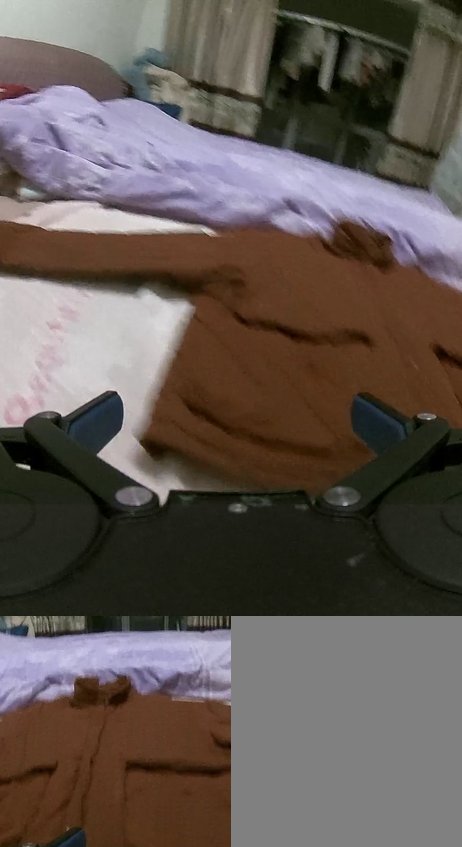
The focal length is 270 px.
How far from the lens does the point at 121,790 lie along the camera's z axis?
14.99 inches

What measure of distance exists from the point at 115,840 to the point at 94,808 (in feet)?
0.205

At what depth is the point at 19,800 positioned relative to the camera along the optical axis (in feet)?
1.243

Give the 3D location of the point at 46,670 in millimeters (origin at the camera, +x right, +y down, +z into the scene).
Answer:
(-250, -219, 943)

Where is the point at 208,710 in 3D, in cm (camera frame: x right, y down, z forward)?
(20.9, -5.2, 59.3)

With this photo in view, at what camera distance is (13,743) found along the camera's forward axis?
542 mm

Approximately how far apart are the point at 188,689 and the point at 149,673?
0.121 m

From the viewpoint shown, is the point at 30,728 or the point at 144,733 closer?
the point at 144,733

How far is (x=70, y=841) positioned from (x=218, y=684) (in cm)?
70.2

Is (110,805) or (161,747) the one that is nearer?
(110,805)

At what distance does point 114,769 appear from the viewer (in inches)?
16.89

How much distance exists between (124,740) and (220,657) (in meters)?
0.563

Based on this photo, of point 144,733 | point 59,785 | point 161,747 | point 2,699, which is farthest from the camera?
point 2,699

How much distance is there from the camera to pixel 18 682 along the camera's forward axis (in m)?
0.835

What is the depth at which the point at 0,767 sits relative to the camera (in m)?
0.463

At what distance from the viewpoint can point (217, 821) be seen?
0.993ft

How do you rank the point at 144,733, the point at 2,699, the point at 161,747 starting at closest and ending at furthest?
the point at 161,747
the point at 144,733
the point at 2,699

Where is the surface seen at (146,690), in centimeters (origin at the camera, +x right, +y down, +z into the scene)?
(8.4, -11.6, 75.4)

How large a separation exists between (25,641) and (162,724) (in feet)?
5.447

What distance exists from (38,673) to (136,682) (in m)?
0.389

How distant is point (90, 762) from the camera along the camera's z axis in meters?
0.455

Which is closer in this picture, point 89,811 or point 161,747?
point 89,811

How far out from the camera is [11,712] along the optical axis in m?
0.687
